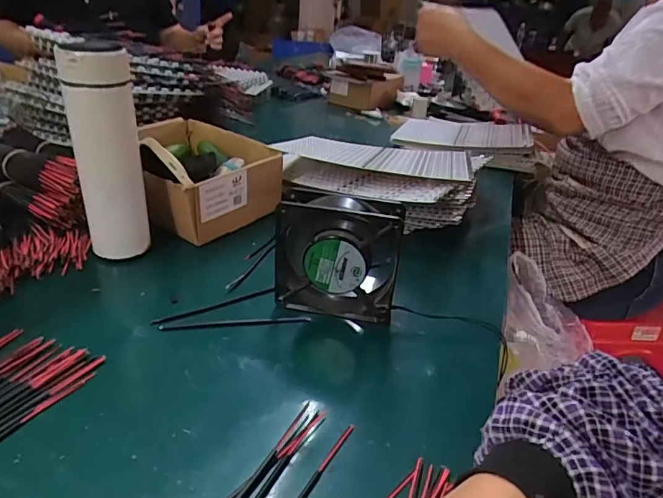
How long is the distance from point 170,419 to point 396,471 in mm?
171

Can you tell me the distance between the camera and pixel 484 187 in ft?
2.741

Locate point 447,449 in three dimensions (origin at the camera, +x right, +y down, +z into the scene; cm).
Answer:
(8.5, 14.7, 34.3)

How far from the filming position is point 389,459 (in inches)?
13.14

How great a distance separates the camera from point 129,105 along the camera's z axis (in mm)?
474

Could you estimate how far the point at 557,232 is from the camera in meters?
0.914

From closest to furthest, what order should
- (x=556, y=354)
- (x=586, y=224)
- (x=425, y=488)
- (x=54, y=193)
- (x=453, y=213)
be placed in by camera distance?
(x=425, y=488), (x=54, y=193), (x=453, y=213), (x=556, y=354), (x=586, y=224)

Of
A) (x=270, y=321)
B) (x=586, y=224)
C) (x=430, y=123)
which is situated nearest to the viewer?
(x=270, y=321)

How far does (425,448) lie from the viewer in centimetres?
34.5

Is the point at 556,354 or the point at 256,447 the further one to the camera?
the point at 556,354

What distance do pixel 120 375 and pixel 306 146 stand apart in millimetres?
512

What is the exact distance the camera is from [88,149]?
471mm

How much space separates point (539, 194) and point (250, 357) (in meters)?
0.976

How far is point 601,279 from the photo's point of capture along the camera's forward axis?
854 mm

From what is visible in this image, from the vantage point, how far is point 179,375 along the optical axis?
0.393 meters

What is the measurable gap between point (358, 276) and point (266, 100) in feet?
3.346

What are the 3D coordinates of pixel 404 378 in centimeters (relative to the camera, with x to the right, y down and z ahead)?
(6.4, 11.4, 41.1)

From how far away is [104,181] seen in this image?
1.610 feet

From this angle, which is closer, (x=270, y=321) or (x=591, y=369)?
(x=591, y=369)

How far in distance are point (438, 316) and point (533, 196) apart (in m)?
0.813

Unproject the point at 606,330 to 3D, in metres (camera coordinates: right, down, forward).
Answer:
(0.555, 0.163, 0.942)

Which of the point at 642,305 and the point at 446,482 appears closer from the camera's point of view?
the point at 446,482

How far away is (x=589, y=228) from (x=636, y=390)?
692 mm
